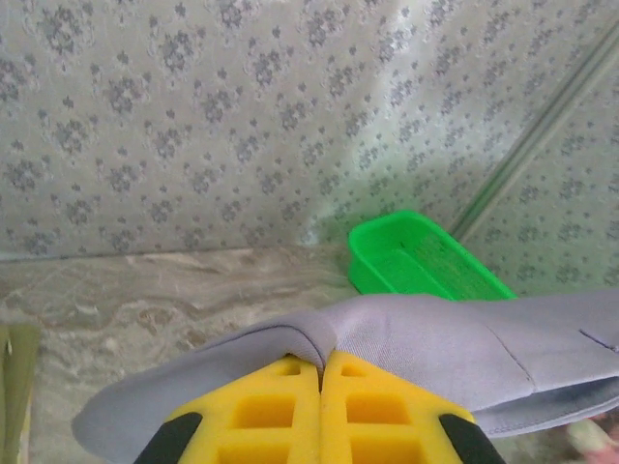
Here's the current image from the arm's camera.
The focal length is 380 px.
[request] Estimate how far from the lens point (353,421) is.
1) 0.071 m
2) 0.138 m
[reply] 1
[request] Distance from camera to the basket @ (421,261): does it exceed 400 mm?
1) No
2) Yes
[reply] 2
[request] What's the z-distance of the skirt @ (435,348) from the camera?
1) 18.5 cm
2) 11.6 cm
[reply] 2
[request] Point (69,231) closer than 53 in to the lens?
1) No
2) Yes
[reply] 2
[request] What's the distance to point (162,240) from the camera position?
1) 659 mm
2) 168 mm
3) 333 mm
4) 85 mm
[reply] 1
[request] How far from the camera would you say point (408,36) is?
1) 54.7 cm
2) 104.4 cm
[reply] 1
